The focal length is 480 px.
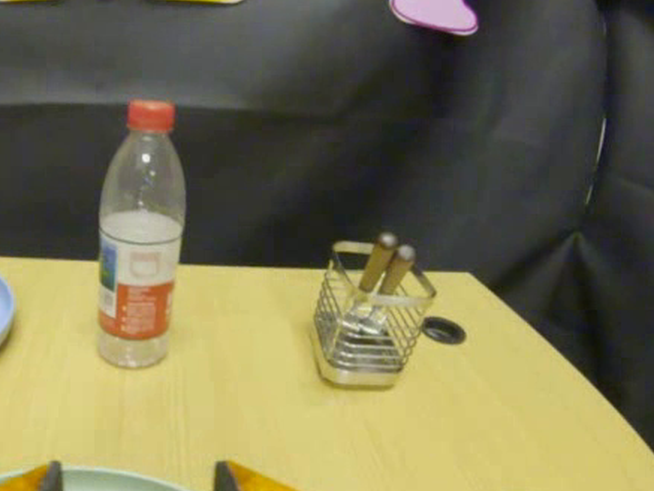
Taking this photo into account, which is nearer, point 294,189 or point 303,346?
point 303,346

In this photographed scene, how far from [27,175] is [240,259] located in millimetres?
362

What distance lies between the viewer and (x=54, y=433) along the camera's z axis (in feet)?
0.886

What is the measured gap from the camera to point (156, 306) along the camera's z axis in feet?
1.180

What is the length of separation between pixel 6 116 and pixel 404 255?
1.825 feet

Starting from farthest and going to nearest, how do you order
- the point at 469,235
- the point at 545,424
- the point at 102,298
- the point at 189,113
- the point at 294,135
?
the point at 469,235 > the point at 294,135 > the point at 189,113 > the point at 545,424 > the point at 102,298

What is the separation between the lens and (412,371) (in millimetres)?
471

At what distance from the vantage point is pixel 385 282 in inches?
14.40

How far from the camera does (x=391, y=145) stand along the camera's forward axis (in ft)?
2.596

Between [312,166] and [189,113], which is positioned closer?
[189,113]

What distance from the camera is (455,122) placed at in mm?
814

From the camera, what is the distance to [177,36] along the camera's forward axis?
0.596 metres

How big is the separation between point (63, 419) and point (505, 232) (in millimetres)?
858

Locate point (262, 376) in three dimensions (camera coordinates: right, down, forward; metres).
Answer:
(-0.052, 0.131, 0.409)

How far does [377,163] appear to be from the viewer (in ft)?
2.611

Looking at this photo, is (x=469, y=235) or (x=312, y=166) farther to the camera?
(x=469, y=235)

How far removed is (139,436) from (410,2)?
77.8 cm

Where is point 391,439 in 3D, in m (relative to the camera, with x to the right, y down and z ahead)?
(0.063, 0.173, 0.360)

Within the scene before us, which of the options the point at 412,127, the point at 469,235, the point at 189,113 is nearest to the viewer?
the point at 189,113

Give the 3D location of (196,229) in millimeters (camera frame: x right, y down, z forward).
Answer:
(-197, -28, 714)

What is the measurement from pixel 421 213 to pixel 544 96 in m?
0.385

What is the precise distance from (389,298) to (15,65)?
57.9 centimetres

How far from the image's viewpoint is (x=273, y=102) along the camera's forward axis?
2.244 feet
